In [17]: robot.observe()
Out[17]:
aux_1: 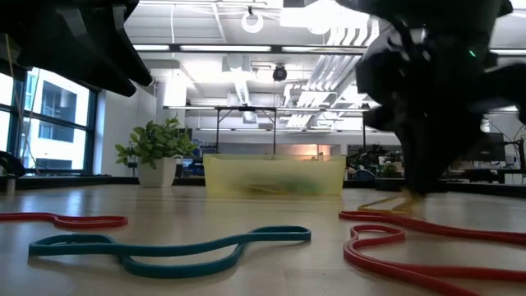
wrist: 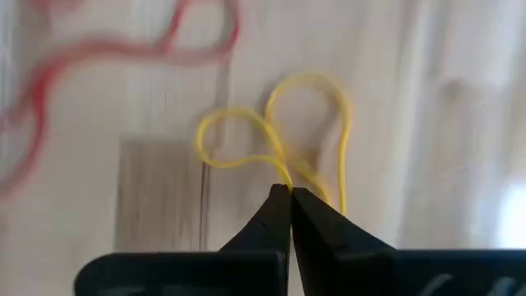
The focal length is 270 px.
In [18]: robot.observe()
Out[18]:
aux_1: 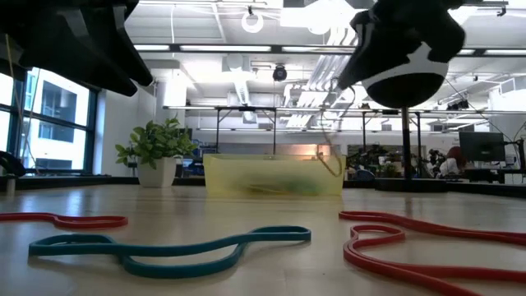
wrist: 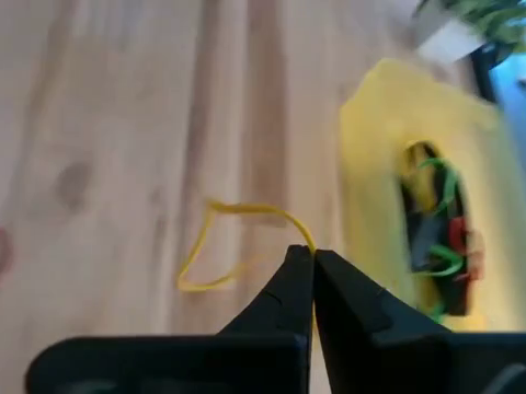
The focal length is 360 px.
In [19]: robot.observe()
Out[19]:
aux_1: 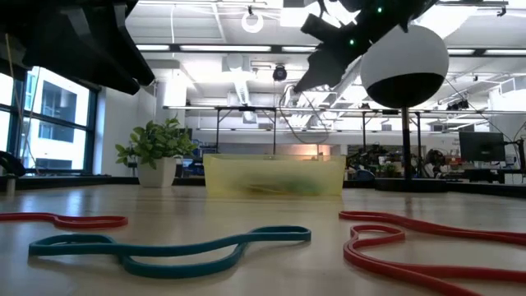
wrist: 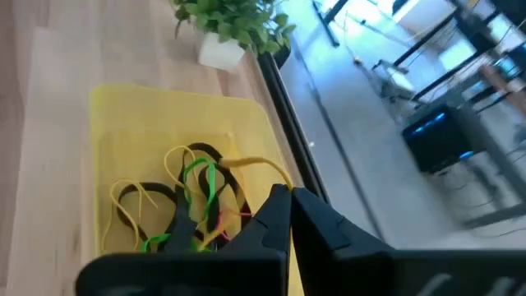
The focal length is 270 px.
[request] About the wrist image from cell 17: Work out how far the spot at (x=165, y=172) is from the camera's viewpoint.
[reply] 4.6 inches
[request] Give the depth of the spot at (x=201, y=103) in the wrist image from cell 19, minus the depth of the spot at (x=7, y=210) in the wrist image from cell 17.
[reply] 7.4 inches
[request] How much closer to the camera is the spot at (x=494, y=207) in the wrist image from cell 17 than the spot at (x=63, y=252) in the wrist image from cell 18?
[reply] 3.1 inches
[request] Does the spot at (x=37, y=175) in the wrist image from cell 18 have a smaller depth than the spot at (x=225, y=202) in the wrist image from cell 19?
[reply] Yes
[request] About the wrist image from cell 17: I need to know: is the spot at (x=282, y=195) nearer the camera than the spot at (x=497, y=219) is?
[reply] Yes
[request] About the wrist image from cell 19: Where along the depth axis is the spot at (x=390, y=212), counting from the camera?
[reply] 75.2 inches
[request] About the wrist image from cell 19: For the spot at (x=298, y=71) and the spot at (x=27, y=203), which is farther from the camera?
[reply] The spot at (x=298, y=71)
